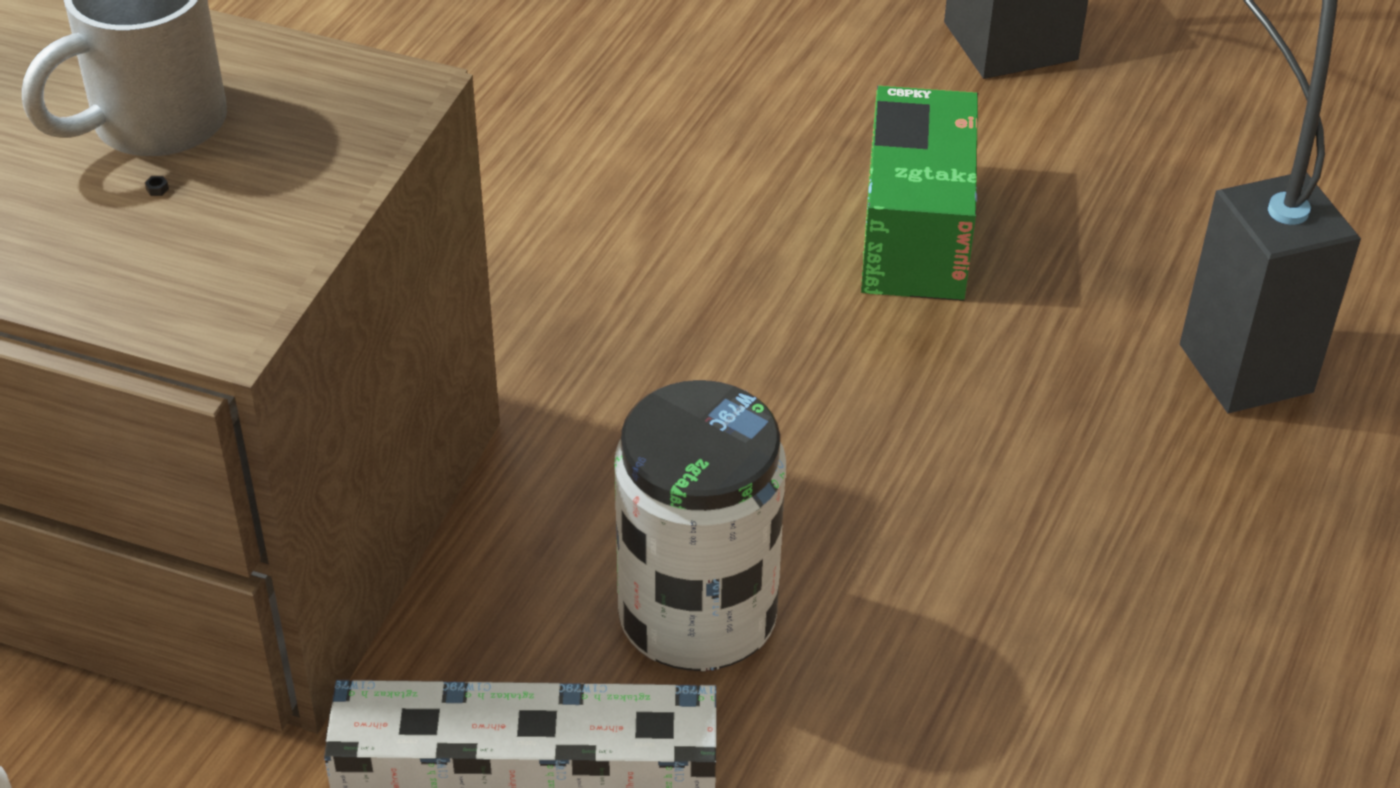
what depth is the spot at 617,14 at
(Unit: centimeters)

158.8

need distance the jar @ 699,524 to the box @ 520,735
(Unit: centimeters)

14.2

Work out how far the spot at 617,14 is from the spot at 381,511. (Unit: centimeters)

57.1

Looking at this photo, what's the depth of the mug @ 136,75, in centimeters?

102.7

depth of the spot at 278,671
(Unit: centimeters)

109.9

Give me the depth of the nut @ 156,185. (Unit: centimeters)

104.6

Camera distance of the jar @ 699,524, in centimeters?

107.5

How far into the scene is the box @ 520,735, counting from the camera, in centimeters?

109.3

